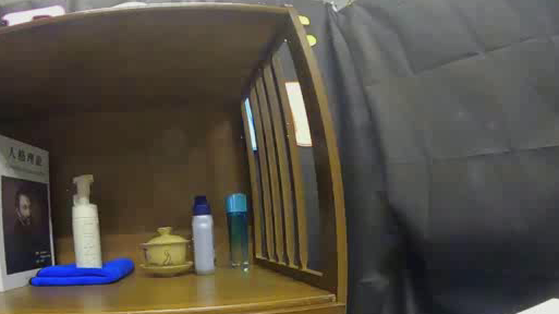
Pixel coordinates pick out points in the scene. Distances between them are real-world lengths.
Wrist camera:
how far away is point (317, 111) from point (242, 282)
Estimated: 10.1 in.
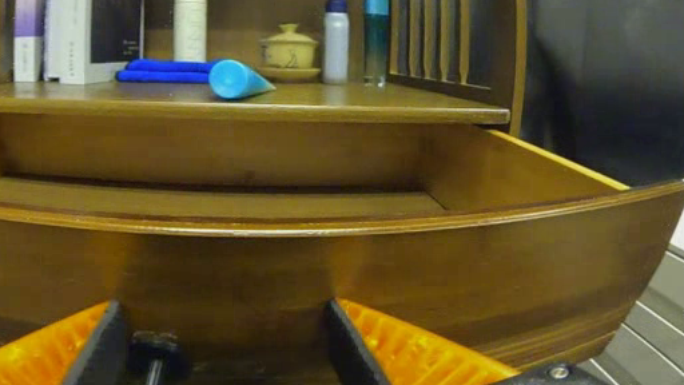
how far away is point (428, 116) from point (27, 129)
Estimated: 16.8 in.
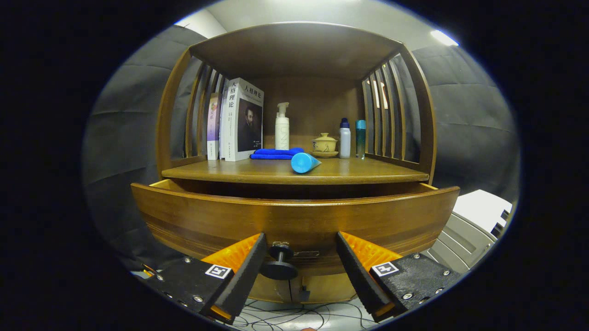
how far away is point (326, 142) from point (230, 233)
Estimated: 14.6 in.
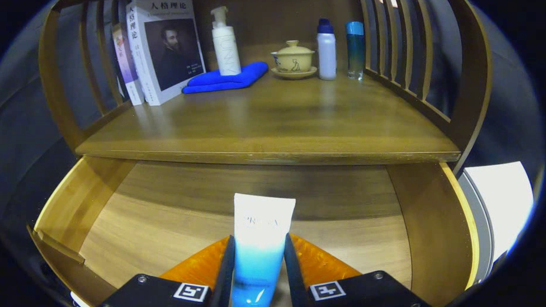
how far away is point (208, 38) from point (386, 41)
Estimated: 15.8 in.
